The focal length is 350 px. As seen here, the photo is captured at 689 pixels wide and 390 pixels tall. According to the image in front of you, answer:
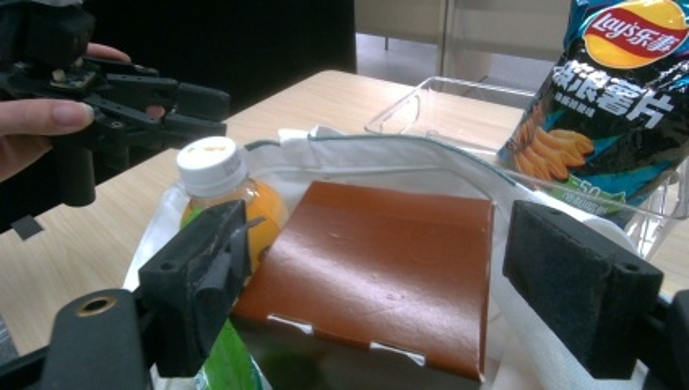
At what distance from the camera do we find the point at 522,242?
3.66 inches

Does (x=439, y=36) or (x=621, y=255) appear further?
(x=439, y=36)

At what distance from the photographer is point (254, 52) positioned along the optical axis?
1.388m

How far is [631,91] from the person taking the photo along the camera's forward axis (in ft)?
0.817

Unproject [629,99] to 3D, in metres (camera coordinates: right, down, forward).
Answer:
(0.204, -0.070, 0.250)

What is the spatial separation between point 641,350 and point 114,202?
49.1 centimetres

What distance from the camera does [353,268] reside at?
0.085 metres

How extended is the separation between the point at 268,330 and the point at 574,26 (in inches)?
13.58

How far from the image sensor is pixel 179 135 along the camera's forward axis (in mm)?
245

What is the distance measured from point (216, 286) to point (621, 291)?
0.080m

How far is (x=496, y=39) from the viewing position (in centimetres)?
146.3

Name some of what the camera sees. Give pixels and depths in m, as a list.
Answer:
- brown box (374,251): 0.089 m

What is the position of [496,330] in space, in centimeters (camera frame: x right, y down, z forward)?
(9.6, 8.4, 22.1)

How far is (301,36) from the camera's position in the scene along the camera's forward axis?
1.464m

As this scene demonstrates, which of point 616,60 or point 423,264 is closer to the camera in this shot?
point 423,264

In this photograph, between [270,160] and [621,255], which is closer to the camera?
[621,255]

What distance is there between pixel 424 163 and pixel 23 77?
9.96 inches

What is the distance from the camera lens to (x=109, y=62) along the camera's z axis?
266 mm
